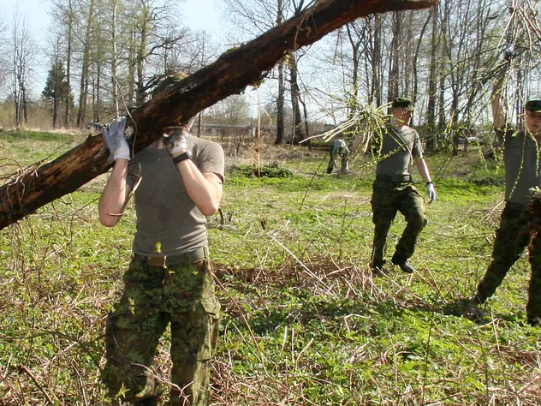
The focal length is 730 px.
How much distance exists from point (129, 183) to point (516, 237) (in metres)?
3.72

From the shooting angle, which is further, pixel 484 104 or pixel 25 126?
pixel 25 126

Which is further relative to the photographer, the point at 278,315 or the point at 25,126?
the point at 25,126

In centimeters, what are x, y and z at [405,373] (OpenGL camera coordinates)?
(82, -103, -442)

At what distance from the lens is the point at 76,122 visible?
162ft

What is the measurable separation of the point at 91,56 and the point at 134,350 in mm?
38871

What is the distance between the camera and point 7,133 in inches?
1336

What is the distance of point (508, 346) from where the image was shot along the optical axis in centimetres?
505

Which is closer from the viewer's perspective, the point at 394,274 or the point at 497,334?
the point at 497,334

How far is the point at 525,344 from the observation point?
514 centimetres

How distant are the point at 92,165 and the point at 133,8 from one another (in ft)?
118

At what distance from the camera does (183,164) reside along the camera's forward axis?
10.8 feet

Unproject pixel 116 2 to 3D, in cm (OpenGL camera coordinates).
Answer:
(-810, 1052, -3841)

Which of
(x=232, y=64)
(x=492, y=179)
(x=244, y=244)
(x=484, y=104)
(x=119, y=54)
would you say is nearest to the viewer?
(x=232, y=64)

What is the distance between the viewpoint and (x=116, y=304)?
337 centimetres

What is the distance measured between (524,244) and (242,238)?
401cm

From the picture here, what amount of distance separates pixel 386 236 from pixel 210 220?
3.03m

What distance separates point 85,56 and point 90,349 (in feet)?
127

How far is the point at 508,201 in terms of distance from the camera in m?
6.09

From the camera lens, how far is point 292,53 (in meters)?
3.45

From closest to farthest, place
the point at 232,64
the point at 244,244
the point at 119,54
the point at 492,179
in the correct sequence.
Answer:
the point at 232,64 < the point at 244,244 < the point at 492,179 < the point at 119,54

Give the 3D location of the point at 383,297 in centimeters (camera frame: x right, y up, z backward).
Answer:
(98, -82, -636)

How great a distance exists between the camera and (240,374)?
4321 millimetres
